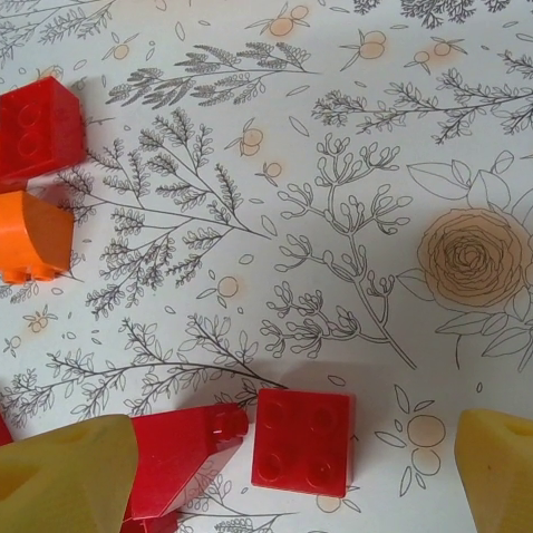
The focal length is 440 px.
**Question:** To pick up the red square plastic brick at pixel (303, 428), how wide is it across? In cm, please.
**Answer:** about 3.1 cm

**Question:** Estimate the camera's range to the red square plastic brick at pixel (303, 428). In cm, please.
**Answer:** about 14.2 cm

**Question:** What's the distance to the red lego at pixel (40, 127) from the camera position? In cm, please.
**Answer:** about 20.4 cm

